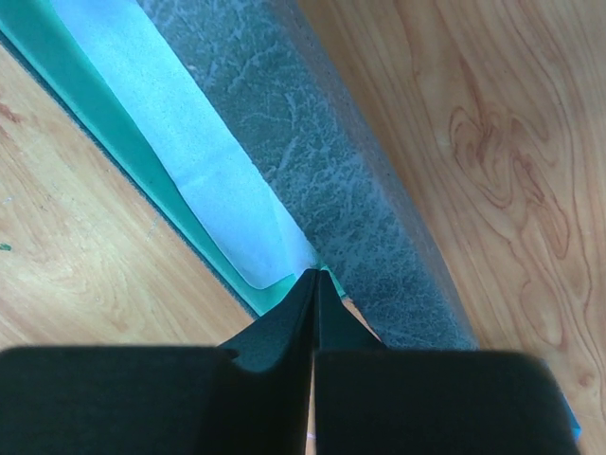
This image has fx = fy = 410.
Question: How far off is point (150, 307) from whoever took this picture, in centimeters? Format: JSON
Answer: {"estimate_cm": 20.6}

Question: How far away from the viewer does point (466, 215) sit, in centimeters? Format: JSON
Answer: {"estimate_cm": 16.3}

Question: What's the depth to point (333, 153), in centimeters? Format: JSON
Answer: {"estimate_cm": 7.4}

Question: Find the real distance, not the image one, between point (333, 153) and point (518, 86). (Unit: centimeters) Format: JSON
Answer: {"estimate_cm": 10.1}

